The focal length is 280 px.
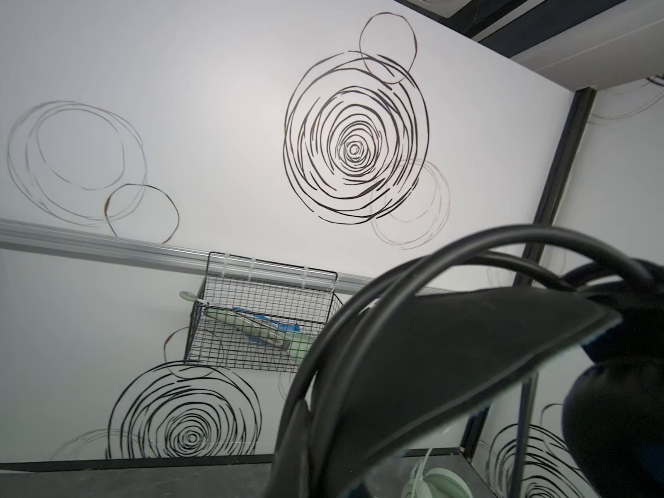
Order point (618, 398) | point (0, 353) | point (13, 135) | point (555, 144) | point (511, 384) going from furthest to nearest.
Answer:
point (555, 144) > point (0, 353) > point (13, 135) > point (618, 398) > point (511, 384)

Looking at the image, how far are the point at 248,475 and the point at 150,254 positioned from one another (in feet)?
1.561

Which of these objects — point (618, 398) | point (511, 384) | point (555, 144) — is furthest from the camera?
point (555, 144)

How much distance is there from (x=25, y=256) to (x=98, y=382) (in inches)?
10.20

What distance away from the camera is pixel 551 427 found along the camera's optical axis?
66.6cm

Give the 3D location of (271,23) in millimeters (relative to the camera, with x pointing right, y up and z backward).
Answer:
(-110, 375, -494)

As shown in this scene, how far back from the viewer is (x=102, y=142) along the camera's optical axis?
0.459 metres

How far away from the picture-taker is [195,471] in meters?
0.555

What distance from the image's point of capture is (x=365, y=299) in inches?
3.75

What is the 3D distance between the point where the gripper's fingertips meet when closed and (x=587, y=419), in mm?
128

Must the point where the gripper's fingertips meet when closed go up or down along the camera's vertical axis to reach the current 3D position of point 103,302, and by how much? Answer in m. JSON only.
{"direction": "down", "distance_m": 0.044}

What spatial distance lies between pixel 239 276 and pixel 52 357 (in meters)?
0.386

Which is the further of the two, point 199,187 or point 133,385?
point 133,385

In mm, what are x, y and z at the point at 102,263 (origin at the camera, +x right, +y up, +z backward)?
(-432, -26, -499)

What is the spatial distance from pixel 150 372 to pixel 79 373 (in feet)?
0.417

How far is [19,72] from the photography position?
41.1 centimetres

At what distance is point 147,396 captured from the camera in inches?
22.35

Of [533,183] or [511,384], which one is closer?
[511,384]

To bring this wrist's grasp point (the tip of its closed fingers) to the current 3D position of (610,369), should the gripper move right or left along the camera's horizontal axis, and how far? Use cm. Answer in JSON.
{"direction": "right", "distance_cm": 12.1}

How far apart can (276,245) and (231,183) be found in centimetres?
14.4

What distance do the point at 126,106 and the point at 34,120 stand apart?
139 mm

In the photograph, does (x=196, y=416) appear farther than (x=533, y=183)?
No

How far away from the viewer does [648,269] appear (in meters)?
0.104

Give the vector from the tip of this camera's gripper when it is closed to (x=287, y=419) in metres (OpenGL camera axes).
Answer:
(-0.010, -0.005, -0.005)

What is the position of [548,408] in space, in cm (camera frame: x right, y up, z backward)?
(51.0, -35.2, -68.0)

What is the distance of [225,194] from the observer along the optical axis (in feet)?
1.742

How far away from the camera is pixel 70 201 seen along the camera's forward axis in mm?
463
